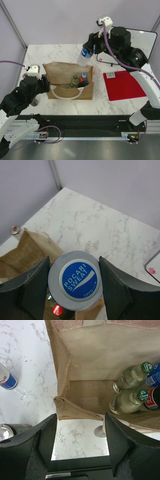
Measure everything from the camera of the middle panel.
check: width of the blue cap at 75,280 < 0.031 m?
no
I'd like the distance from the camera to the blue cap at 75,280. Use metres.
0.127 m
